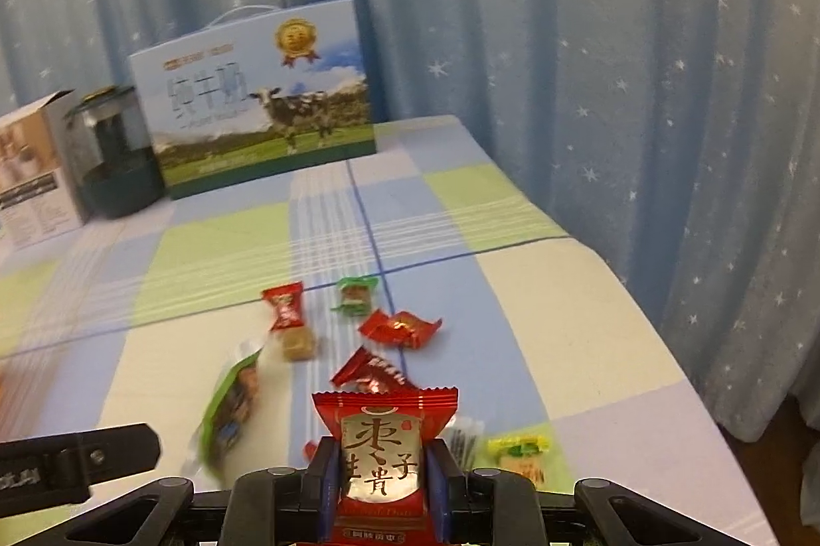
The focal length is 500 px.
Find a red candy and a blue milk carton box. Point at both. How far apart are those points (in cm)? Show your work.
Red candy: pixel (403, 329), depth ≈ 31.6 cm
Blue milk carton box: pixel (259, 95), depth ≈ 53.1 cm
Offset in the image plane ≈ 32.1 cm
Depth offset = 53.1 − 31.6 = 21.5 cm
Distance = √(offset in the image plane² + depth offset²) = √(32.1² + 21.5²) = 38.6 cm
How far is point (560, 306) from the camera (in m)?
0.337
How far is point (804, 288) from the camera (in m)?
0.717
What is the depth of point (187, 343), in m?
0.362
